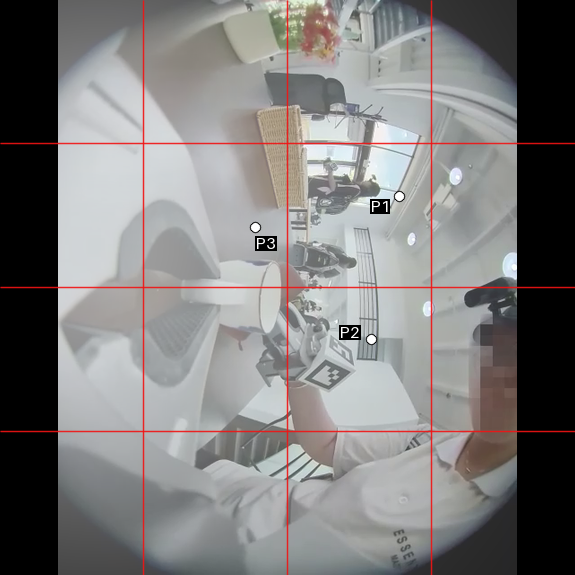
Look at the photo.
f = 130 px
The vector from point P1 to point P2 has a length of 572 centimeters.
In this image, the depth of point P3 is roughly 30 centimeters.
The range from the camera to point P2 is 422 centimeters.
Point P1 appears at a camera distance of 385 centimeters.
